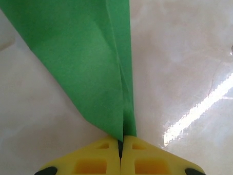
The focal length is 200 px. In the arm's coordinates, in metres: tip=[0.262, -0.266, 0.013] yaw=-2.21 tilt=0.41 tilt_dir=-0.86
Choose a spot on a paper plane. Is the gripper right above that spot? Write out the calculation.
Paper plane: at (77, 41)
Going straight down, the gripper lands at: (121, 145)
Error right in the picture ≈ -0.020 m
Error up in the picture ≈ 0.049 m
Picture right, in the arm's axes = (cos(yaw), sin(yaw)) = (cos(-2.21), sin(-2.21)) = (-0.597, -0.803)
Picture up, in the arm's axes = (-sin(yaw), cos(yaw)) = (0.803, -0.597)
Move = error right * picture right + error up * picture up = -0.020 * (-0.597, -0.803) + 0.049 * (0.803, -0.597) = (0.051, -0.013) m
Goal = tip + move = (0.262, -0.266) + (0.051, -0.013) = (0.313, -0.279) m
Length of the move = sqrt(0.051^2 + (-0.013)^2) = 0.053 m
Lined up (within 0.02 m)? 0.053 >= 0.02, so no
